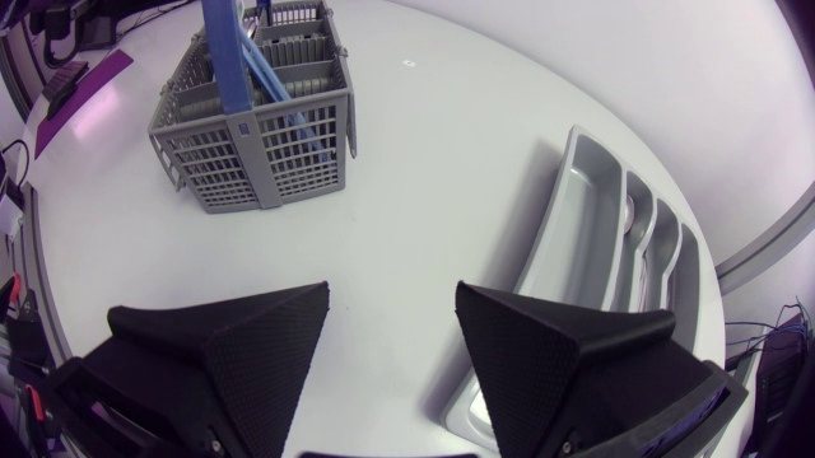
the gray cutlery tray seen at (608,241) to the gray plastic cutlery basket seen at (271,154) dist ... 32.2 centimeters
